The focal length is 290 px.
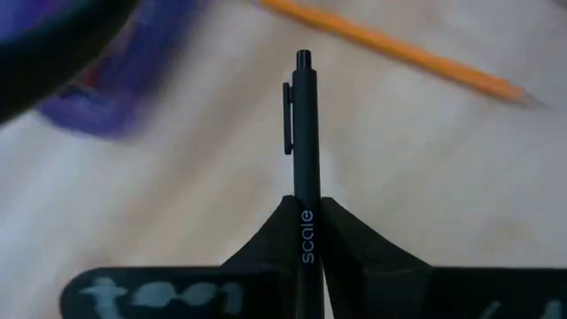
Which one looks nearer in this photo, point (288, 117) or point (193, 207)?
point (288, 117)

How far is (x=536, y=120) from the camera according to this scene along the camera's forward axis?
12.8cm

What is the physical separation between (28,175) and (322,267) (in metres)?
0.268

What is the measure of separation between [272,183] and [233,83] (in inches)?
2.74

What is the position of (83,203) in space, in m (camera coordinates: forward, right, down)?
(0.212, -0.150, 0.030)

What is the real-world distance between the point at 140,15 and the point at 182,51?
0.049 metres

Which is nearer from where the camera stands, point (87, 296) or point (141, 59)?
point (87, 296)

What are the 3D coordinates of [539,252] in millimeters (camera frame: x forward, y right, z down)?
(121, 109, 39)

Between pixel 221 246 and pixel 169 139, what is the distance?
0.080 metres

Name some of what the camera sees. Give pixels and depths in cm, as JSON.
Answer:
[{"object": "slim black pen", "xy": [303, 133], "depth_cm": 10.2}]

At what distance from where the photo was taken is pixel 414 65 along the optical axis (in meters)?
0.148

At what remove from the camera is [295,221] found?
8.5 cm

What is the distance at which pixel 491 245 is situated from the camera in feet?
0.417

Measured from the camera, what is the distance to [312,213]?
0.096 meters

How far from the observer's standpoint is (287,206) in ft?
0.315

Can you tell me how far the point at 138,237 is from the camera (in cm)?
19.1

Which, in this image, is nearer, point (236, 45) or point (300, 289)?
point (300, 289)

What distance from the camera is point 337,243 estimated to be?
0.080 m
